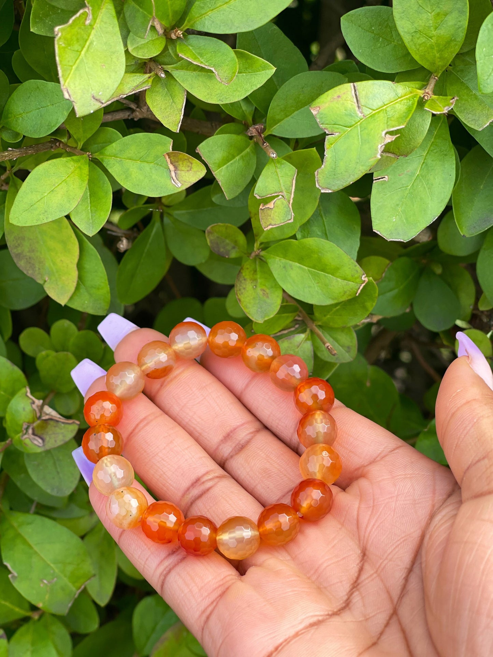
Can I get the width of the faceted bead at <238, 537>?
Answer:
The faceted bead at <238, 537>: about 1.0 cm.
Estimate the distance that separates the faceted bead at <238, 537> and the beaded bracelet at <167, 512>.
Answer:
~1.8 cm
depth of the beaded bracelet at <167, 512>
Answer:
About 20.0 cm from the camera.
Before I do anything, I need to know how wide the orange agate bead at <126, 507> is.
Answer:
Roughly 1.0 cm.
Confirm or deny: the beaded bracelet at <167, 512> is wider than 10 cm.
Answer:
no
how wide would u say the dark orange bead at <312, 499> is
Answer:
It's about 1.0 cm across.
